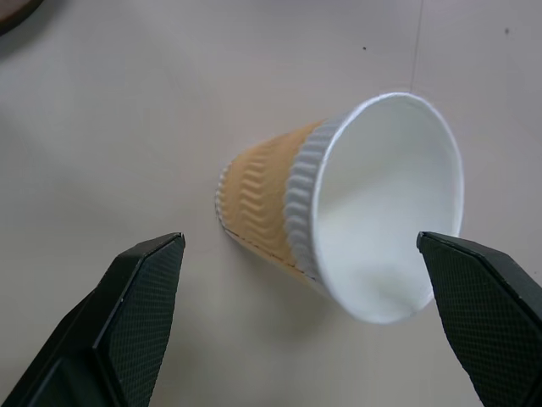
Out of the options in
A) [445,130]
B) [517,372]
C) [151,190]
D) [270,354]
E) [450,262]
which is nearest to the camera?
[517,372]

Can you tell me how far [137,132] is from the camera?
146mm

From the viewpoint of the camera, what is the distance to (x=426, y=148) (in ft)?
0.41

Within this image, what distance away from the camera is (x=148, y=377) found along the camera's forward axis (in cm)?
7.3

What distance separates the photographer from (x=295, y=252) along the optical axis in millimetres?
104

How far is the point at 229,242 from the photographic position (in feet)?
0.57

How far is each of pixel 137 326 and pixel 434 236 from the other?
81 mm

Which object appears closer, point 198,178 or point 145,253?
point 145,253

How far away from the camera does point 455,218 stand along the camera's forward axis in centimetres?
12.9

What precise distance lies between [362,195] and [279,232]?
0.05 m

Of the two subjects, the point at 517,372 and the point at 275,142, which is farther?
the point at 275,142

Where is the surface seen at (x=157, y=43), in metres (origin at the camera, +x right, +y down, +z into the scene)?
(-0.048, -0.071, 0.148)

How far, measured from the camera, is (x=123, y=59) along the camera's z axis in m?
0.14

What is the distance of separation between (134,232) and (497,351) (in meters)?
0.13

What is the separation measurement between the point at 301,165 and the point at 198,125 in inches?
3.05

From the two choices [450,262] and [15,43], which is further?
[15,43]

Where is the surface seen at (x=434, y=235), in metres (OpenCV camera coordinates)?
(0.049, 0.009, 0.097)

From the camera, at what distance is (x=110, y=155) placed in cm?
14.1

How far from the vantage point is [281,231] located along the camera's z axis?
0.357 feet

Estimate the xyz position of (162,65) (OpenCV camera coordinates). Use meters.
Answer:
(-0.047, -0.062, 0.150)

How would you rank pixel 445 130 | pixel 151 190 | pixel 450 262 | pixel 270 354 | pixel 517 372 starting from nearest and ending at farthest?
pixel 517 372
pixel 450 262
pixel 445 130
pixel 151 190
pixel 270 354
